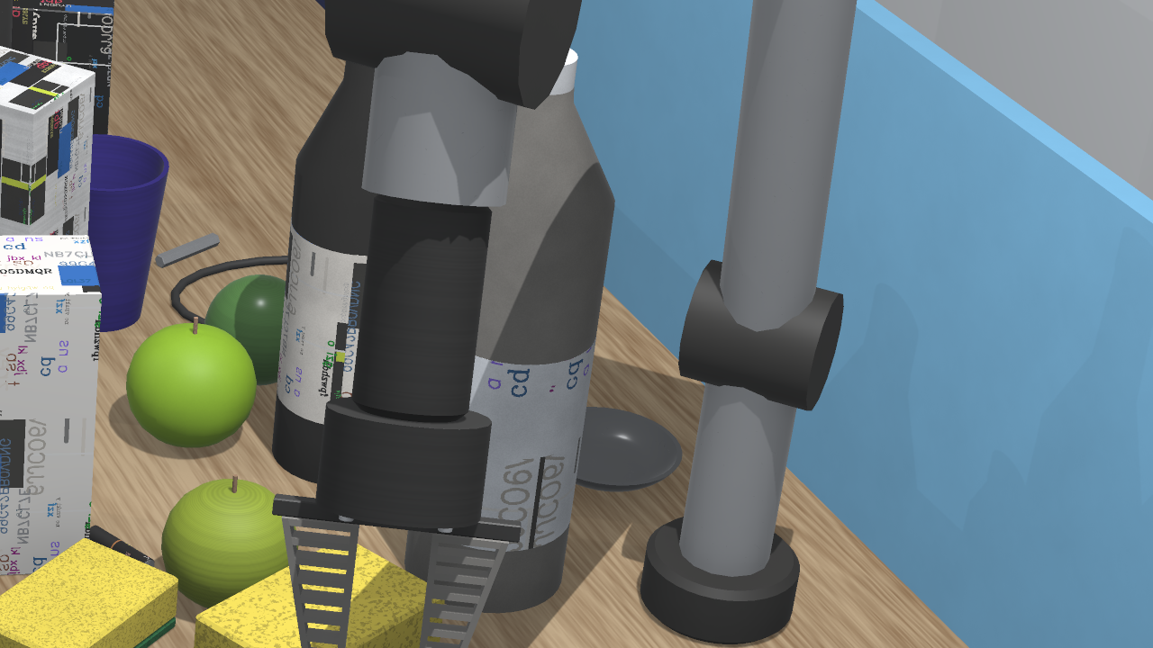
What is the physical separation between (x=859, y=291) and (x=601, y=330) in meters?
0.222

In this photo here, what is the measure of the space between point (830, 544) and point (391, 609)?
0.996ft

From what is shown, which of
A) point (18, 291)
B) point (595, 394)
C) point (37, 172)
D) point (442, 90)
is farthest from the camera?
point (595, 394)

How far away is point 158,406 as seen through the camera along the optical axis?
1.651 m

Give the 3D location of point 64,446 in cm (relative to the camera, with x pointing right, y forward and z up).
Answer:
(-26.8, 152.2, -6.4)

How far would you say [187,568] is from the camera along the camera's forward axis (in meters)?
1.515

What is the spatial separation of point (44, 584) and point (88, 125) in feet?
1.015

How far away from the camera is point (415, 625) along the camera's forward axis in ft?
4.940

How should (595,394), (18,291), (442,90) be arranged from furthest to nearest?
(595,394) > (18,291) > (442,90)

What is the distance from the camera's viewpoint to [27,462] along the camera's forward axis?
1521 mm

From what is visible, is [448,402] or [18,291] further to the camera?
[18,291]

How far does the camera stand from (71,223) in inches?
66.62

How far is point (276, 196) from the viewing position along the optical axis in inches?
78.38

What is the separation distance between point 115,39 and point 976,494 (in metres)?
0.747

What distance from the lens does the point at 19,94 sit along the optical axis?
1.629 m

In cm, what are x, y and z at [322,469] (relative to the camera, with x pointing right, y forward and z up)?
(-8.8, 100.4, -5.0)

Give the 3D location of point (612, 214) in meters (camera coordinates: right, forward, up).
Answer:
(0.018, 1.499, 0.056)

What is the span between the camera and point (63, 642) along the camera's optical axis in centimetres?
145.2

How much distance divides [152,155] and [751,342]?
1.553 ft

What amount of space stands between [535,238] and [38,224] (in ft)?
1.111

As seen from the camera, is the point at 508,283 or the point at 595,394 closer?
the point at 508,283

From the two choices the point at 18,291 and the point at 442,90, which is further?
the point at 18,291

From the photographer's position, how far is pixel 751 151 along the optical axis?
56.76 inches
